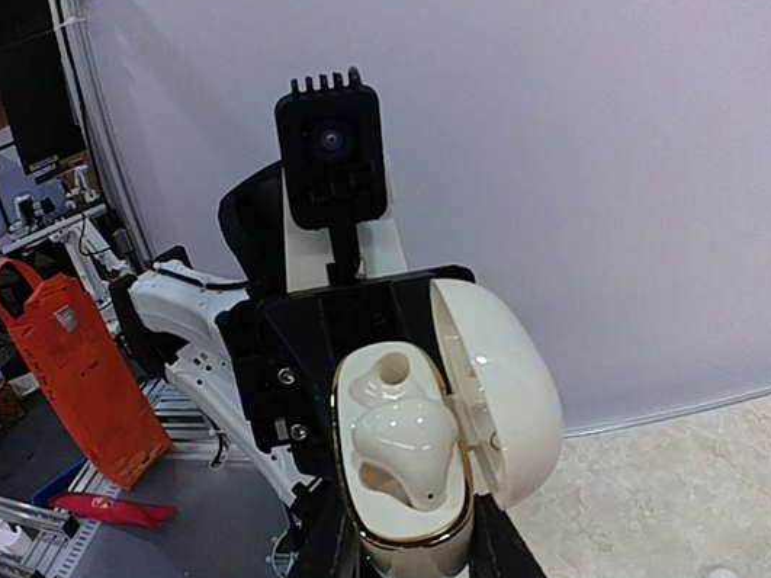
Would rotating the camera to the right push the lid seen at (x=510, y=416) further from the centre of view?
No.

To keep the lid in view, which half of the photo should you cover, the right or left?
Left.

